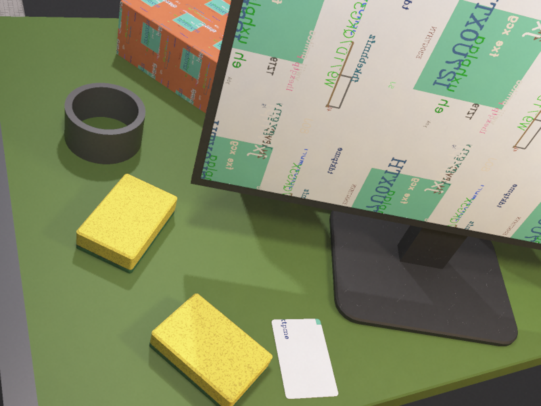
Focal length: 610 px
**Question:** Distance of the card near [303, 358] from the lens?
1) 24.3 inches
2) 50.8 inches
**Answer:** 1) 24.3 inches

**Question:** Depth order question: does the point at [130, 149] come after the point at [208, 112] going away from the camera?
1) No
2) Yes
**Answer:** 2) Yes

**Question:** What is the distance between the monitor near [390, 146] and the sponge near [126, 223], measured point to point?
1) 11.1 inches
2) 5.1 inches
**Answer:** 1) 11.1 inches

**Question:** How far off is the monitor near [390, 146] from whoever took this picture?
1) 47.3 inches
2) 22.8 inches
3) 11.0 inches
4) 98.2 inches
**Answer:** 2) 22.8 inches

**Question:** Say the depth of the sponge near [126, 223].
1) 25.2 inches
2) 12.7 inches
**Answer:** 1) 25.2 inches

**Question:** Checking: how far is the point at [445, 362] from my camera right now?
1) 25.9 inches
2) 15.0 inches
**Answer:** 1) 25.9 inches

